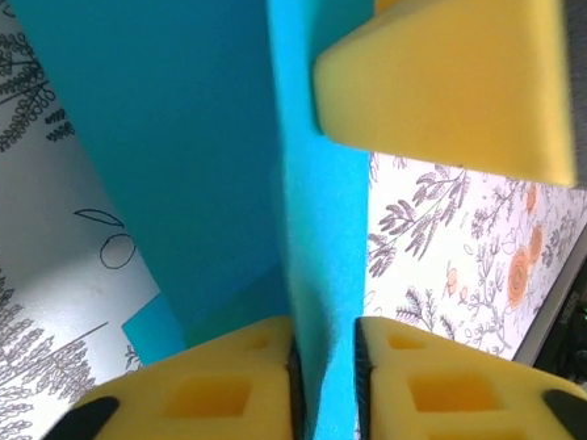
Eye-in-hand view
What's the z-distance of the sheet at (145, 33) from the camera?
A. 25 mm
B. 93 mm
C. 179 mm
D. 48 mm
B
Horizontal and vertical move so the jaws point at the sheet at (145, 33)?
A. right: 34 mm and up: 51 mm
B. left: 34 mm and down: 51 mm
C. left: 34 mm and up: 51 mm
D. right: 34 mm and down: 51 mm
C
